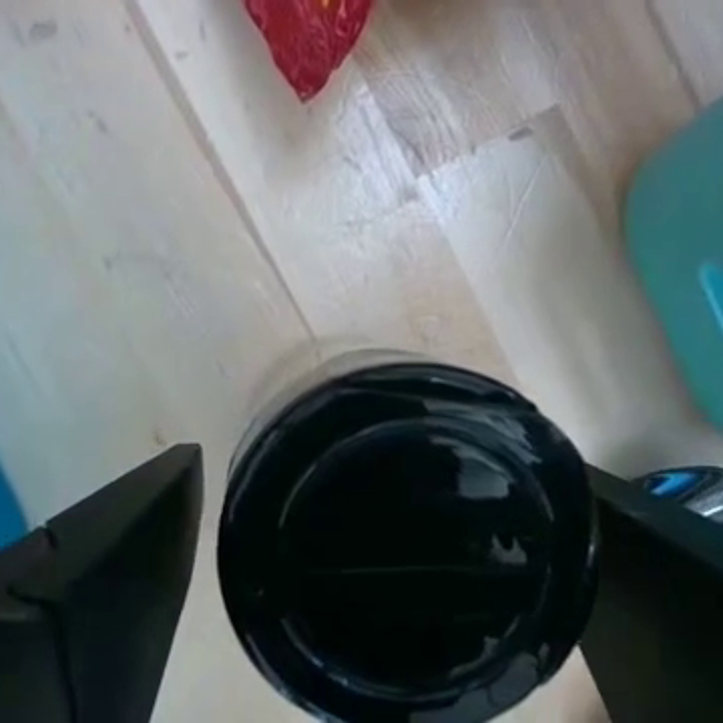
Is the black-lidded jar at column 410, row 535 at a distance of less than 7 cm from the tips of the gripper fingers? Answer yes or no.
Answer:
Yes.
